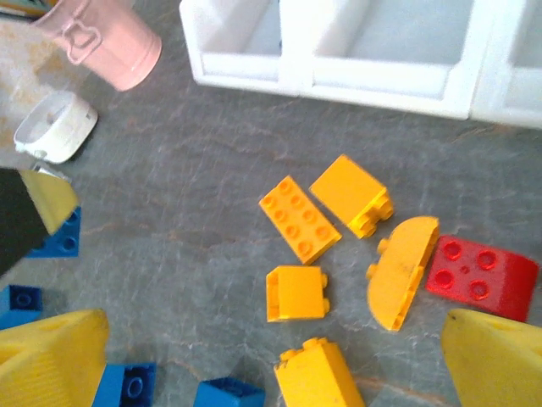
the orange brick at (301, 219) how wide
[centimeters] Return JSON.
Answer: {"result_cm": 3.1}
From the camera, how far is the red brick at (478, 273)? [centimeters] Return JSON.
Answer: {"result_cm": 16.9}
